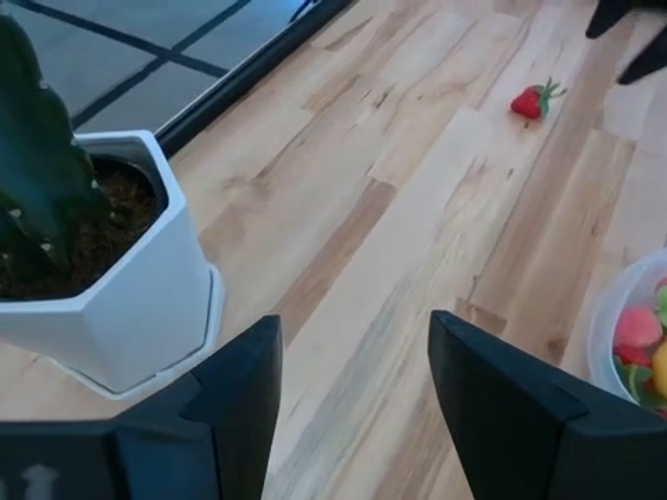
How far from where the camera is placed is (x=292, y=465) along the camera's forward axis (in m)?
0.293

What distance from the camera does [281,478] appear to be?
0.945ft

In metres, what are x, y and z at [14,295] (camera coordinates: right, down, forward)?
(-0.177, 0.025, 0.238)

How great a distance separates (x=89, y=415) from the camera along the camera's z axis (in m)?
0.309

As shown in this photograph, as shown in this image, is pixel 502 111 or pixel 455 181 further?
pixel 502 111

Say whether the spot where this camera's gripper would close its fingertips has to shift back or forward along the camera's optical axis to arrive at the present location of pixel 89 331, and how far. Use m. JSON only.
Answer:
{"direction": "forward", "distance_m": 0.106}

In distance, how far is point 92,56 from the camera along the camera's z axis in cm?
219.4

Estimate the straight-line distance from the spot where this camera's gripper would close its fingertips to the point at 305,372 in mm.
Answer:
233

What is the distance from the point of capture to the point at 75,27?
2377 mm

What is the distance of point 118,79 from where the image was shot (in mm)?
2065

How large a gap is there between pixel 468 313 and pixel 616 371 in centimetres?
10.3

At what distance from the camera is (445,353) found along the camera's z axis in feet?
0.313

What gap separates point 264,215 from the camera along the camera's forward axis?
0.420 meters

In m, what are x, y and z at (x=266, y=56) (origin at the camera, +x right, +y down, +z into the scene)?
(-0.085, -0.244, 0.562)

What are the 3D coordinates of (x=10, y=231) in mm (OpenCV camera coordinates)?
(-160, -9, 214)

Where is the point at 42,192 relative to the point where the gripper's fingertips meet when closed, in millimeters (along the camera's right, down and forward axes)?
(-143, -48, 96)

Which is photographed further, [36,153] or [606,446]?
[36,153]

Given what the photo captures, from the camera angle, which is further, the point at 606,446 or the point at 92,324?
the point at 92,324

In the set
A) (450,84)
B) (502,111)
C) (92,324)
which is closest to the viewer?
(92,324)

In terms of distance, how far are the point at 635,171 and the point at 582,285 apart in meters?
0.161

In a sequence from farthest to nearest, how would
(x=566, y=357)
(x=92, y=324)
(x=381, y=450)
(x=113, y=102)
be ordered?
(x=113, y=102) → (x=566, y=357) → (x=381, y=450) → (x=92, y=324)

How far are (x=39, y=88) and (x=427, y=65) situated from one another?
48.3 cm

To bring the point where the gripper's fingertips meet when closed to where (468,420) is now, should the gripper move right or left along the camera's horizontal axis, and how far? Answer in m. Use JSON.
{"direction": "right", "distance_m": 0.021}

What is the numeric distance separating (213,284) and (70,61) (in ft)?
7.860

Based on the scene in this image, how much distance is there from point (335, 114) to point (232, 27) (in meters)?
2.151

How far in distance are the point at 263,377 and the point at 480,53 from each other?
23.75 inches

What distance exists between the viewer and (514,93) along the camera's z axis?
530 mm
